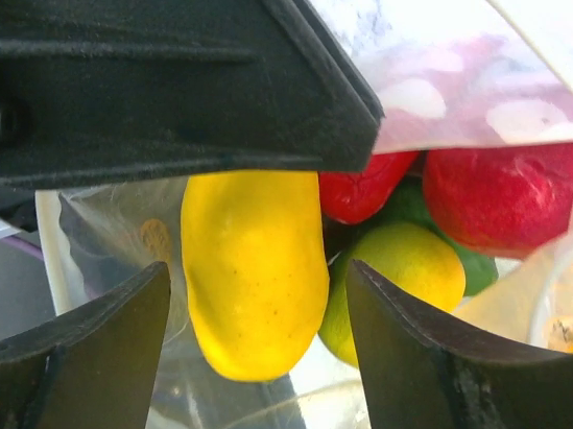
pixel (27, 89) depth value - 2.8 inches
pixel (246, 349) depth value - 6.0 inches
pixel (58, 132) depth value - 3.0 inches
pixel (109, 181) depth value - 3.0 inches
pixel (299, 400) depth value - 12.7 inches
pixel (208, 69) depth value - 2.9 inches
